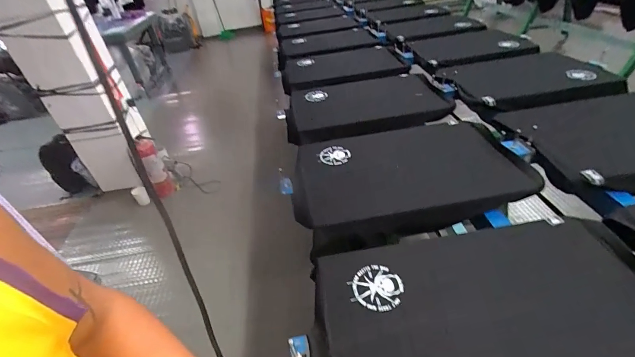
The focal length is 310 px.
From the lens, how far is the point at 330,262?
2.307 feet

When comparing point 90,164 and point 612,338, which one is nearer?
point 612,338

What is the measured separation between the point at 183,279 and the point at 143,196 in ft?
1.81

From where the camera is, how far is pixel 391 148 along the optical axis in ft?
3.38

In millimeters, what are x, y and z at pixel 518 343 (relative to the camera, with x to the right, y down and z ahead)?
(371, 304, 572)

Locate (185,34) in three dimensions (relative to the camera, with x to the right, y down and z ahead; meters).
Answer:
(-0.979, -1.062, 2.291)

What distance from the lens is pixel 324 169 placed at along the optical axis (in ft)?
3.45

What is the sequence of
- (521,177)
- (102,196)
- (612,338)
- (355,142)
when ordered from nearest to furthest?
(612,338)
(521,177)
(355,142)
(102,196)

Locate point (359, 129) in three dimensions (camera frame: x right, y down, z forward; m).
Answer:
(0.171, -0.200, 1.262)

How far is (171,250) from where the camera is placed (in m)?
1.79

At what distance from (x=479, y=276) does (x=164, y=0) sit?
218.1 centimetres

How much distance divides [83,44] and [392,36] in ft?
5.36

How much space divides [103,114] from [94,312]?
1.51 metres

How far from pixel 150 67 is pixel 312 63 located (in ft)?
4.41

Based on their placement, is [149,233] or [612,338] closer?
[612,338]

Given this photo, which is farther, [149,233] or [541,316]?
[149,233]

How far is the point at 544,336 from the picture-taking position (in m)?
0.57

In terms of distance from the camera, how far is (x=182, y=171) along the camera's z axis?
2080 millimetres

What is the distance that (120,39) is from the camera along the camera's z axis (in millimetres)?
2011

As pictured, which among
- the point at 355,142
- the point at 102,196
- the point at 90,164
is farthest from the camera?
the point at 102,196

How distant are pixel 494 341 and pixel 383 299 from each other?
0.21 metres

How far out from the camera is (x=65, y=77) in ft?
4.32

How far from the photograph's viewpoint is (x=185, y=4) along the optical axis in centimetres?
190.3
